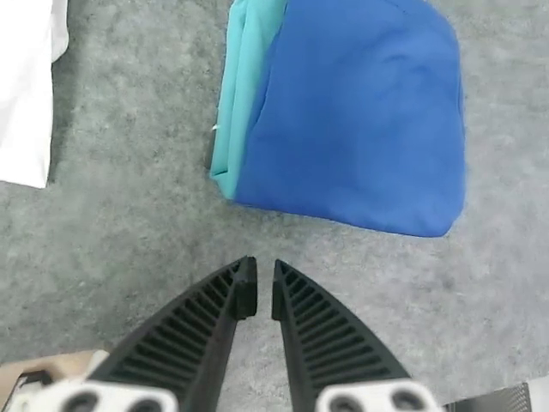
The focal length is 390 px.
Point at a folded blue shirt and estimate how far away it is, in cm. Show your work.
Location: (360, 120)
Endpoints: (217, 118), (463, 118)
Span in pixels = 463 − 217 = 246 px
Actual span ≈ 16.6 cm
Depth = focal length × actual span ÷ span in pixels = 390 × 16.6 ÷ 246 = 26.3 cm
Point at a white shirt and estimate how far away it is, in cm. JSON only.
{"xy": [27, 85], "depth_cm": 23.7}
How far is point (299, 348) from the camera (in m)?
0.092
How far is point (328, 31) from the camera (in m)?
0.242
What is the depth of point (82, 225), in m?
0.245
